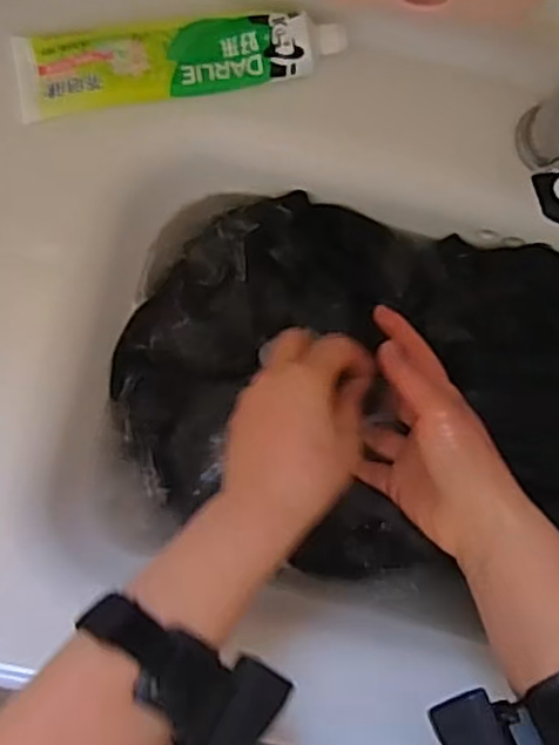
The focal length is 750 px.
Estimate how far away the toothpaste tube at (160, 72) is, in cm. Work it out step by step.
Edge pixels: (18, 83), (346, 36)
Real size ≈ 20.8 cm
Size in pixels = √((346 − 18)² + (83 − 36)²) = 331 px
Depth = focal length × real size / size in pixels = 750 × 20.8 / 331 = 47.1 cm
